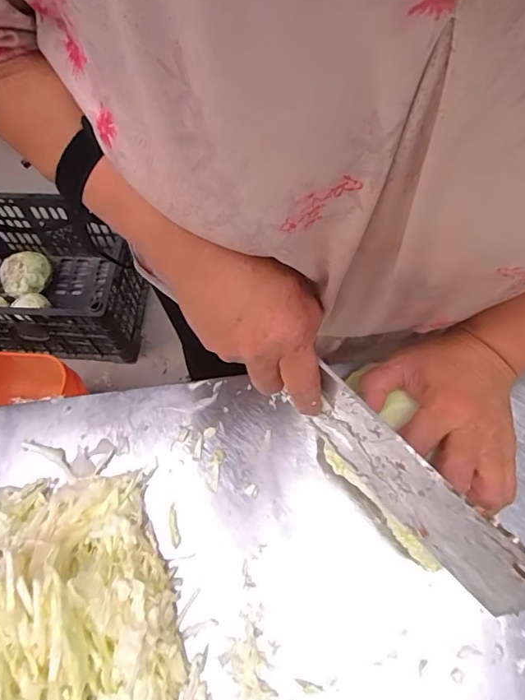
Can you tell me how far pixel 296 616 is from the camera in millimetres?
365

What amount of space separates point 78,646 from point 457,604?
259 mm

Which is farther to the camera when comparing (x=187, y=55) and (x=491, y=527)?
(x=491, y=527)

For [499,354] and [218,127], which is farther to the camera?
[499,354]

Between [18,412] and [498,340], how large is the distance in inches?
15.55

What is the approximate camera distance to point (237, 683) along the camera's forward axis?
0.345 meters

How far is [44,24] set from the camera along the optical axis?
233 millimetres

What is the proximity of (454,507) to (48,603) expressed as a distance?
25.5 centimetres

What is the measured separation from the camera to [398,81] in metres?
0.164

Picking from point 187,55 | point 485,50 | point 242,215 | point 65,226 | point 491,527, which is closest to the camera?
point 485,50

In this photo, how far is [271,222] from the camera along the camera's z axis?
8.58 inches

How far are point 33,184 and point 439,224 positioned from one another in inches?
45.88

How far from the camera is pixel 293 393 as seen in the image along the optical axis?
11.42 inches

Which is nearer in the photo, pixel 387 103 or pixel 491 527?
pixel 387 103

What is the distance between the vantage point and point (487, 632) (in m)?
0.359

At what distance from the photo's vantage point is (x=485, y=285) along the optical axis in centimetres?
25.4

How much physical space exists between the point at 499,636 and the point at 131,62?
0.421 metres

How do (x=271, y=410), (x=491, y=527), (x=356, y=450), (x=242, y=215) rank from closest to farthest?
(x=242, y=215) < (x=491, y=527) < (x=356, y=450) < (x=271, y=410)

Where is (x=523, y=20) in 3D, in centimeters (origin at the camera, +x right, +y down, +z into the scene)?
(7.9, -10.0, 13.7)

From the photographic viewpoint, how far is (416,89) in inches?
6.51

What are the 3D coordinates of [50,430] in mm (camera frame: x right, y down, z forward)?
(-185, 68, 409)

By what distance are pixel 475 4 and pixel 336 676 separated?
1.273 feet

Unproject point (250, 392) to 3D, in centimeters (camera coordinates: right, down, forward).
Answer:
(-1.1, 3.6, 42.2)
